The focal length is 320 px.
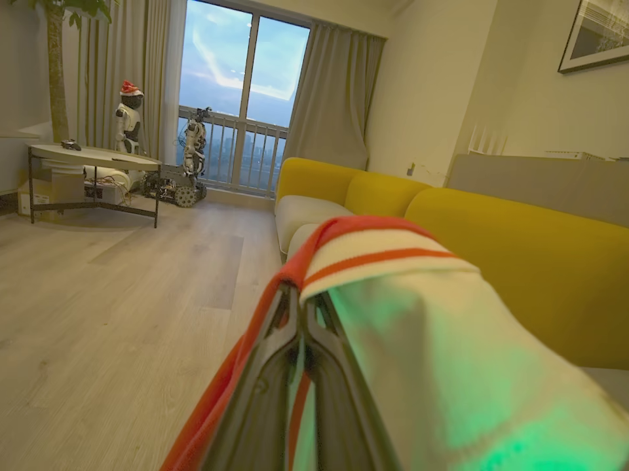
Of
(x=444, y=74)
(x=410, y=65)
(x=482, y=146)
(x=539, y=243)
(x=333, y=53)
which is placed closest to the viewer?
(x=539, y=243)

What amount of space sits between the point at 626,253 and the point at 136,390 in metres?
1.296

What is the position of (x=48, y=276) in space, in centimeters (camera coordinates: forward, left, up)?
(137.6, 116.7, -18.1)

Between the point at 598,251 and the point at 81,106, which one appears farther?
the point at 81,106

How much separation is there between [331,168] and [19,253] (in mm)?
2300

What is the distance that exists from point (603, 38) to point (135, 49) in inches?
149.27

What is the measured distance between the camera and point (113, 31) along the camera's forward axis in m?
3.089

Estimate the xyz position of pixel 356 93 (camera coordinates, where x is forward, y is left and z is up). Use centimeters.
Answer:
(364.1, -46.5, 156.8)

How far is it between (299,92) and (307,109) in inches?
8.19

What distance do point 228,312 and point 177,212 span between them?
1.797m

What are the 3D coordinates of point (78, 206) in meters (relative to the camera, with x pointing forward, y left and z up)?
(2.168, 1.616, 0.199)

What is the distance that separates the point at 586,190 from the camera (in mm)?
1143

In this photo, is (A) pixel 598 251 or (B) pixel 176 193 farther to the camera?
(B) pixel 176 193

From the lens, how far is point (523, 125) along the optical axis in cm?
195.2

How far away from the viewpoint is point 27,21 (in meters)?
2.326

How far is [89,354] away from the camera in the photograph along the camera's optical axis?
0.973 meters

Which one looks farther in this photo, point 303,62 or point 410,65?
point 303,62

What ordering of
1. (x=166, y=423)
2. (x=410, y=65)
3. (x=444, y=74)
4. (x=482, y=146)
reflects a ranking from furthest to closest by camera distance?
(x=410, y=65)
(x=444, y=74)
(x=482, y=146)
(x=166, y=423)

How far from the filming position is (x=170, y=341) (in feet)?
3.713

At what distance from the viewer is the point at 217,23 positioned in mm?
3573

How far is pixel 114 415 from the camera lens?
79.0 centimetres

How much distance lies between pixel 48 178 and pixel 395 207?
2210 millimetres

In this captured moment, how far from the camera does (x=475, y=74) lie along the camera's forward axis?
6.582 feet
